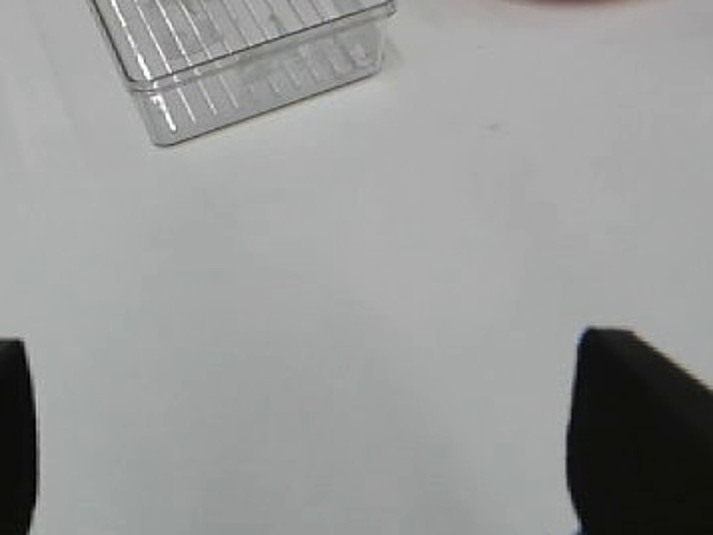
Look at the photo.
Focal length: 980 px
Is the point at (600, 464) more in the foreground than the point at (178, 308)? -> Yes
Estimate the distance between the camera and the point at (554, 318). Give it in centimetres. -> About 41.4 cm from the camera.
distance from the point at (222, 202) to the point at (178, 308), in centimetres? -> About 5.7 cm.
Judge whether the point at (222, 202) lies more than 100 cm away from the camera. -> No
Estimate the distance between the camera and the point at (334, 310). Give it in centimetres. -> The camera is 41.5 cm from the point at (334, 310).
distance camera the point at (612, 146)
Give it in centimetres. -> Roughly 46.5 cm.
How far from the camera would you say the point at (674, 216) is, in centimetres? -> Approximately 44.3 cm.
